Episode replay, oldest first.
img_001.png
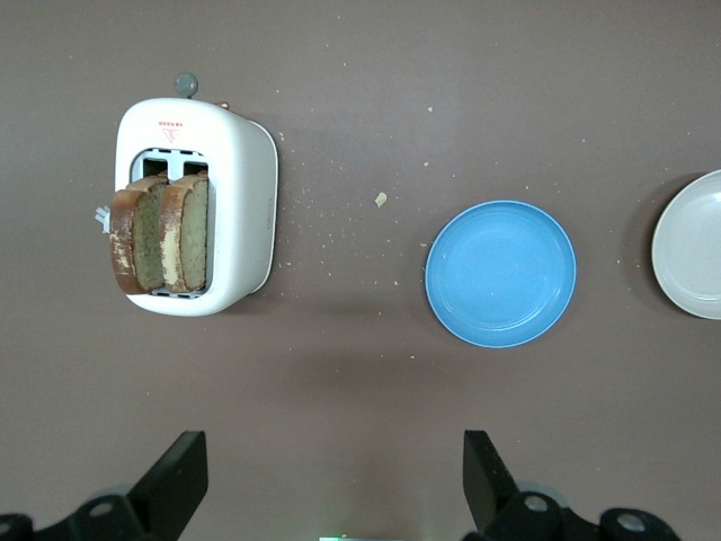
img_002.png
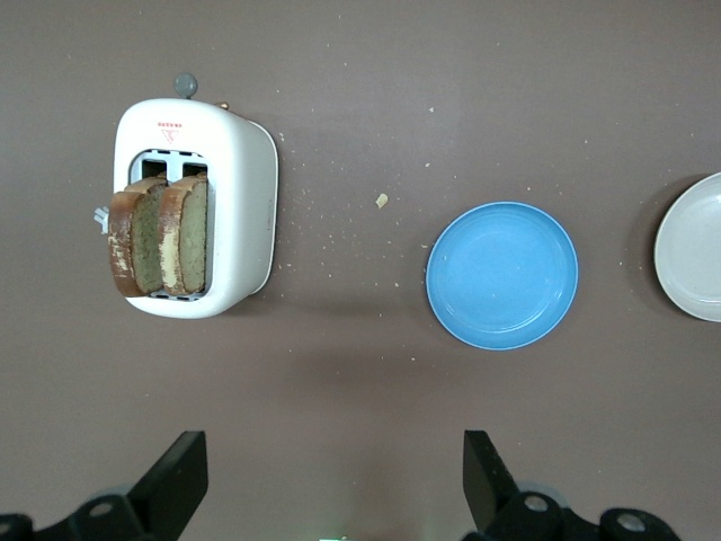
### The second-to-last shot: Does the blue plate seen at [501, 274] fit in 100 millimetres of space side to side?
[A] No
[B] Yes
[A] No

